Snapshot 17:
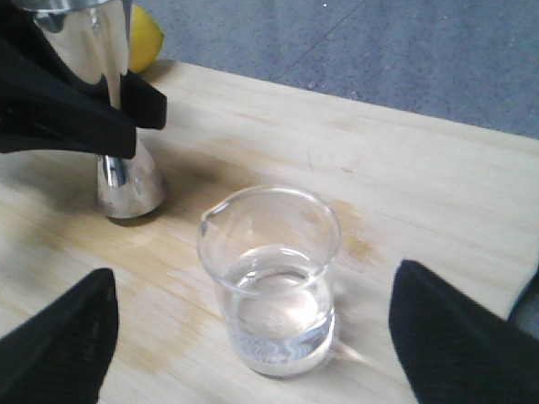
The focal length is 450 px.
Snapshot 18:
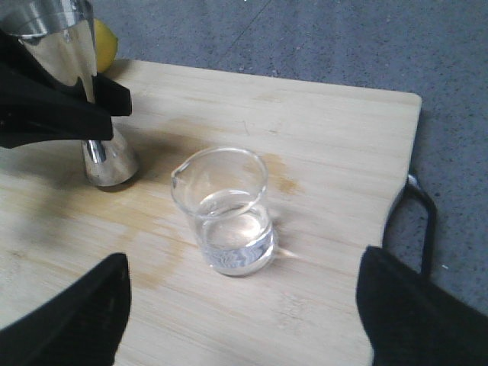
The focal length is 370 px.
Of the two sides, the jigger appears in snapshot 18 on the left.
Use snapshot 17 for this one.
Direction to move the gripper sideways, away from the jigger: right.
